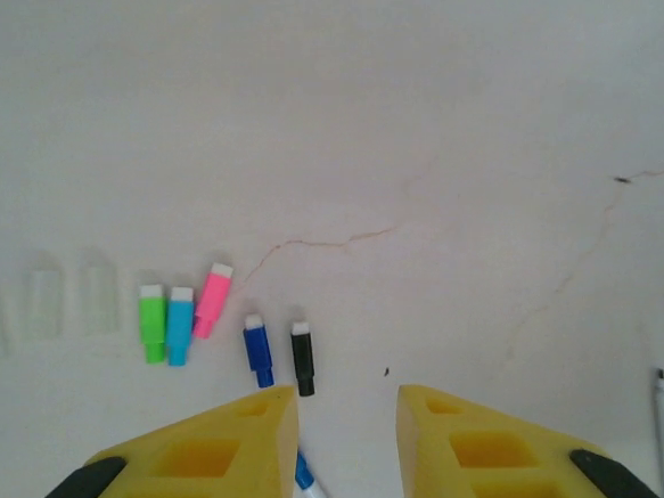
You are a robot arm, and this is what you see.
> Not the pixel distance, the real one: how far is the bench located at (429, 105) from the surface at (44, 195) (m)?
0.231
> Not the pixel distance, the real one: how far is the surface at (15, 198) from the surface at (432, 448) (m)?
0.264
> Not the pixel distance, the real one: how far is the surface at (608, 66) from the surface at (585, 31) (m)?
0.029
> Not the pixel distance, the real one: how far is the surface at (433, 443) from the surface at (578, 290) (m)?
0.264
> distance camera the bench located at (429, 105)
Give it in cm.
28.2
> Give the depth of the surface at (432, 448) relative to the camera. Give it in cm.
6.5
